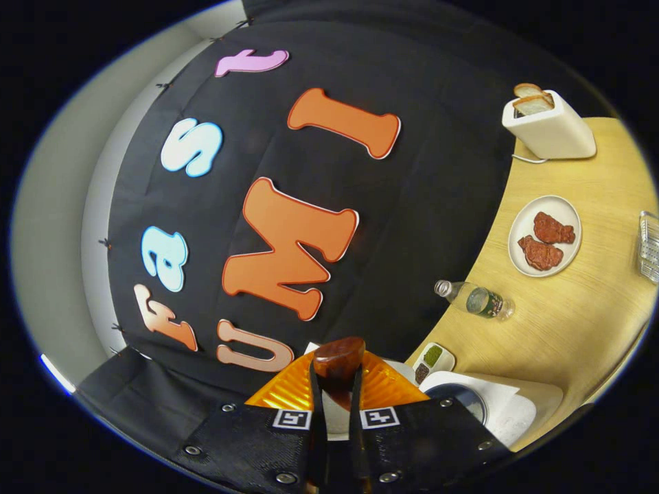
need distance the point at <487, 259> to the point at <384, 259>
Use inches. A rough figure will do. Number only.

12

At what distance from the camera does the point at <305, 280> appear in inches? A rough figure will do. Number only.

23

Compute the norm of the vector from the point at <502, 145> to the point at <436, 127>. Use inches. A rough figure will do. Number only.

11

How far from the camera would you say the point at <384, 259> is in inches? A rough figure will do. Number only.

23

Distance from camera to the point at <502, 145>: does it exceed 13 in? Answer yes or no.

yes

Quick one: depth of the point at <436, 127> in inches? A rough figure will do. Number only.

19

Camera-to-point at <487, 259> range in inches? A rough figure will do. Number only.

21

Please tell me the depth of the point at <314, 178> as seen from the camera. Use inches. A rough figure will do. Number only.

21

